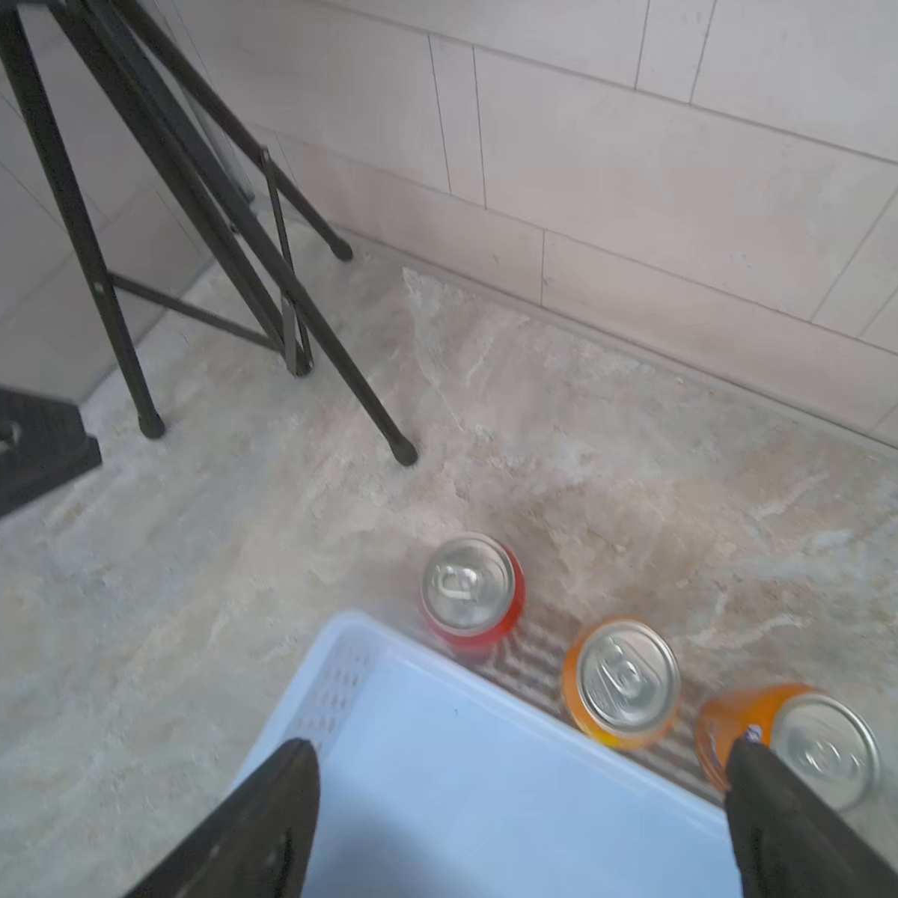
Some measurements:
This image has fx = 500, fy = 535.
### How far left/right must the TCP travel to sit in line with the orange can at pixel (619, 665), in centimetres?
Right: 5.2 cm.

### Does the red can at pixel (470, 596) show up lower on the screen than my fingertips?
No.

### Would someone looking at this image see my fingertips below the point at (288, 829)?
No.

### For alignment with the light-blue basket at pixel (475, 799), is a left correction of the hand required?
Yes.

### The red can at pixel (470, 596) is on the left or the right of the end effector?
Left.

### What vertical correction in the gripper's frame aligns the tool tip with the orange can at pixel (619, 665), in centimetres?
Down: 11.8 cm.

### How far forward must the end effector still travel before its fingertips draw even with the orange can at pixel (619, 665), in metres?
Roughly 0.139 m.

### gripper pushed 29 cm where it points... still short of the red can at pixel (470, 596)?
No.

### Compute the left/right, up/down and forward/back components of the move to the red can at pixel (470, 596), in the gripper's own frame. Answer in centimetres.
Left: 3.1 cm / down: 9.9 cm / forward: 16.8 cm.

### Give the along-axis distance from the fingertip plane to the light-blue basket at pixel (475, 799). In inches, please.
Roughly 6.1 in.

